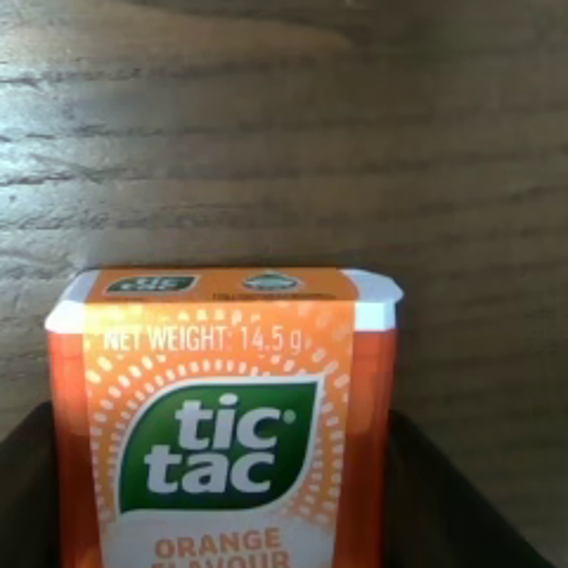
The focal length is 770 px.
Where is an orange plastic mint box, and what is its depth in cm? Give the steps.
Pixel: (218, 365)
Opposite edges: (57, 434), (384, 434)
Span in pixels = 384 - 57 = 327 px
Real span ≈ 3.4 cm
Depth = focal length × real span / span in pixels = 770 × 3.4 / 327 = 8.0 cm
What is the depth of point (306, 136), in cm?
9.7
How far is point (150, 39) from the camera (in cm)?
9.3
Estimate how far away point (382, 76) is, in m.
0.096
